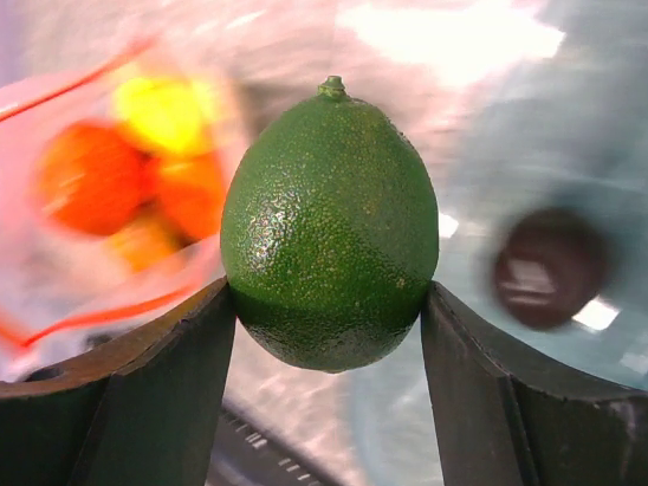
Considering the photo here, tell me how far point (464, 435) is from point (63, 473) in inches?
2.81

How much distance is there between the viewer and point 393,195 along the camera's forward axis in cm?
11.8

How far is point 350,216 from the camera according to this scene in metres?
0.114

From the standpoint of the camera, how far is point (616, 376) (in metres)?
0.255

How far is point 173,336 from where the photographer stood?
9.7 centimetres

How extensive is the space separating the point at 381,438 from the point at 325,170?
32.0 cm

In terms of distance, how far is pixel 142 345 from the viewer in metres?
0.091

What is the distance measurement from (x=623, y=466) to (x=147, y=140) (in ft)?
0.974

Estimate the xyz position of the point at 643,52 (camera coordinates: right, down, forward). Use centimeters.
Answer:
(15.4, -9.2, 21.3)

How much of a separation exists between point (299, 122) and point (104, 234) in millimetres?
251

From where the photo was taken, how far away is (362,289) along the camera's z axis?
0.119m

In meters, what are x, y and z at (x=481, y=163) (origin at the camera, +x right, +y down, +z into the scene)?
(0.095, -0.048, 0.275)

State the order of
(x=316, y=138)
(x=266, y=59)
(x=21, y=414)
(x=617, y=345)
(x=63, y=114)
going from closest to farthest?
(x=21, y=414), (x=316, y=138), (x=617, y=345), (x=266, y=59), (x=63, y=114)

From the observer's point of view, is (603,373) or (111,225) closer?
(603,373)

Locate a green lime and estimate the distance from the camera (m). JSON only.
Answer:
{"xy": [329, 222], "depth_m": 0.114}

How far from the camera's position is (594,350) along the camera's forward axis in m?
0.259

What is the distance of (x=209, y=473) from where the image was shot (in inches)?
21.72

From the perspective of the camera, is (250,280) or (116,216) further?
(116,216)
